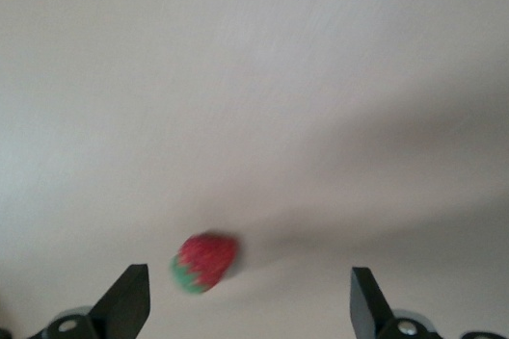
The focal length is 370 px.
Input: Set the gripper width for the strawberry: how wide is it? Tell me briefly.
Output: It's about 3.1 cm across.
